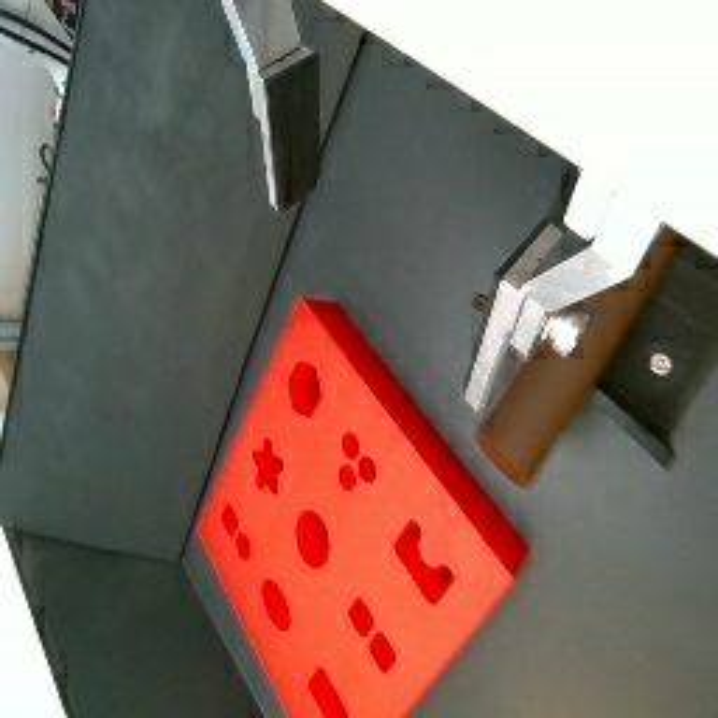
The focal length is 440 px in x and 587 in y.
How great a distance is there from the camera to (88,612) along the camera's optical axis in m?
0.48

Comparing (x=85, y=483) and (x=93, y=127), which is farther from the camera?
(x=85, y=483)

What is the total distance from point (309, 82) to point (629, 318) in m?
0.21

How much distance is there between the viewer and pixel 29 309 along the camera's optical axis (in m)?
0.42

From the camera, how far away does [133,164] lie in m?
0.39

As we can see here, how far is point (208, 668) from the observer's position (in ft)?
1.61

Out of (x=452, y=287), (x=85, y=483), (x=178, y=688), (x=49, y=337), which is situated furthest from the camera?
(x=85, y=483)

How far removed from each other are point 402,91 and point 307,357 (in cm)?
18.9

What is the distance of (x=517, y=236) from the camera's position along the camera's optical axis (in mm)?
323

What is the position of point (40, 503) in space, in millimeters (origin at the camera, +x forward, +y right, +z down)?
(498, -355, 122)

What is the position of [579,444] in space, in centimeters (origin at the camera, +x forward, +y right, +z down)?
(30.2, 15.8, 4.3)

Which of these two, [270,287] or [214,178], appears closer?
[214,178]

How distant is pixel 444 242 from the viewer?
35.5cm

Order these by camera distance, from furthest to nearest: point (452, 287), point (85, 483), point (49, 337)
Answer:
1. point (85, 483)
2. point (49, 337)
3. point (452, 287)

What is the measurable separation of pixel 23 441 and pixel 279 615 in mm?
314

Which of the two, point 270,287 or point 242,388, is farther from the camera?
point 242,388

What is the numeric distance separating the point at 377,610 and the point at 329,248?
24.3cm

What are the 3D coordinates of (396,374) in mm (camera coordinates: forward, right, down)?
(382, 40, 8)

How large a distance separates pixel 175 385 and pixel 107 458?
106 millimetres

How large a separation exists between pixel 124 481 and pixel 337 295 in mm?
305

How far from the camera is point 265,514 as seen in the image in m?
0.40

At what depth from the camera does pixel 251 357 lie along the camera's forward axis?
1.574 feet

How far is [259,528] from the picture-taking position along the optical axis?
40.8 cm
